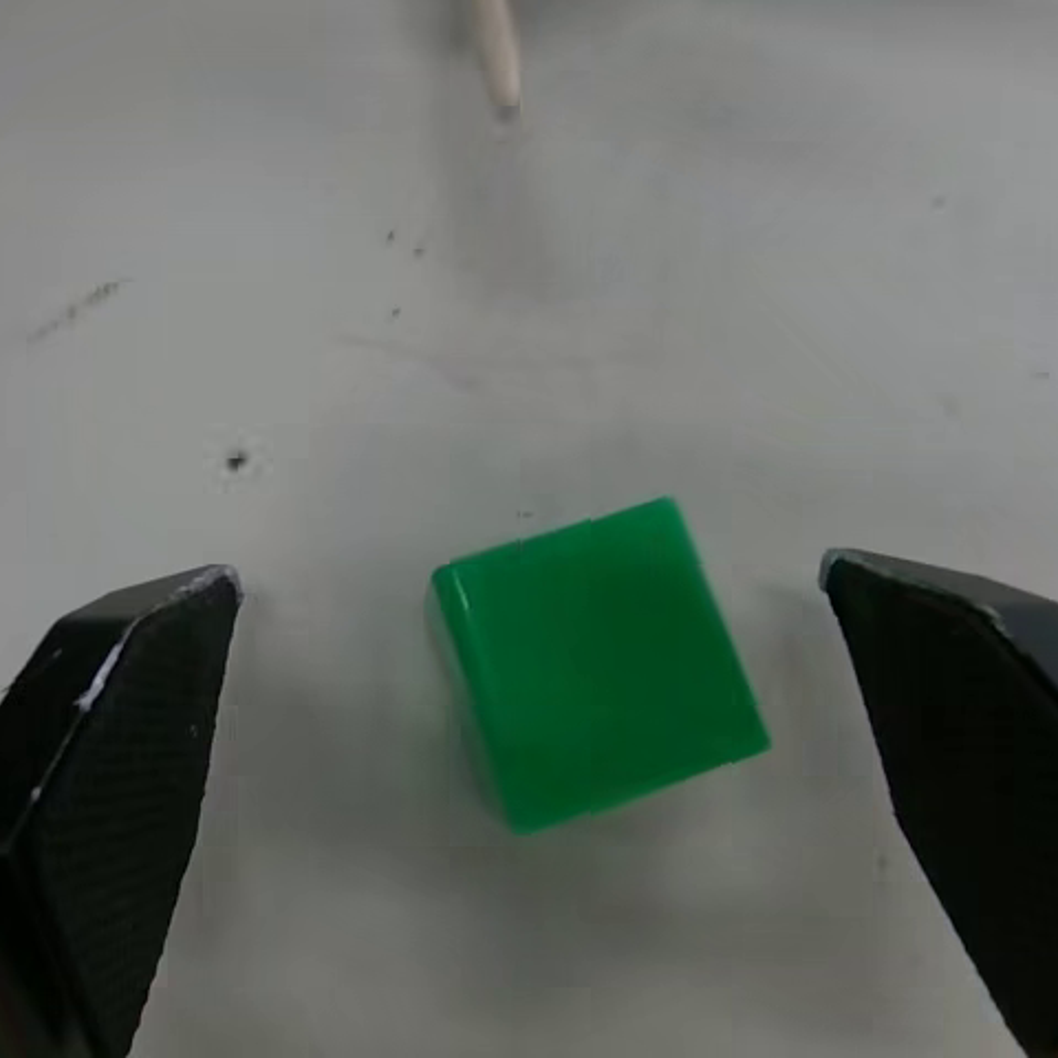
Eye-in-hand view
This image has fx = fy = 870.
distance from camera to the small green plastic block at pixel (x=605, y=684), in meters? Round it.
0.09 m
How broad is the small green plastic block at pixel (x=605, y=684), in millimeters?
29 mm
